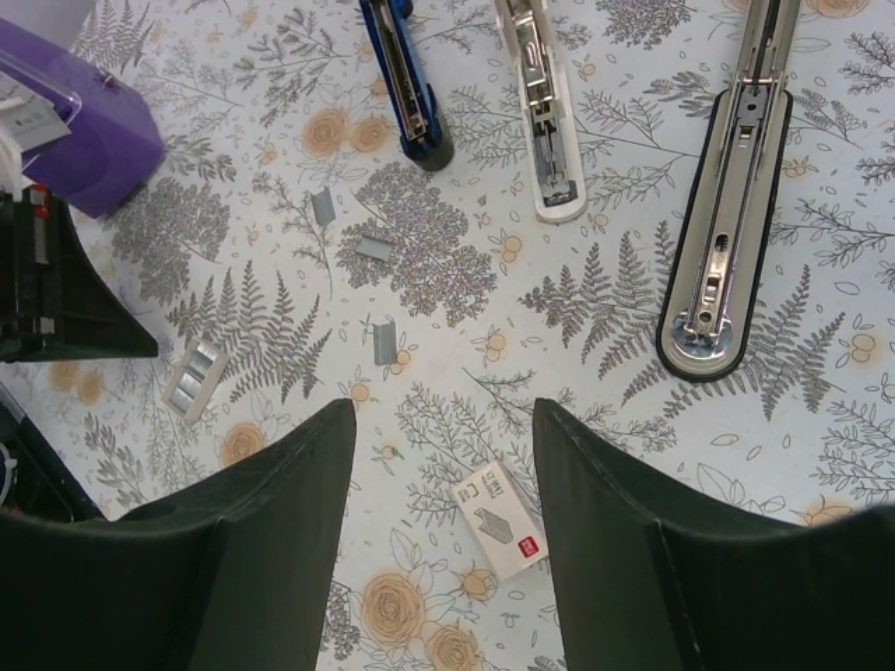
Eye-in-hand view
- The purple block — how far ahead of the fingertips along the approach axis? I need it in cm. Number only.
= 32.0
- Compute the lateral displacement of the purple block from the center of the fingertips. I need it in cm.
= 27.1 left
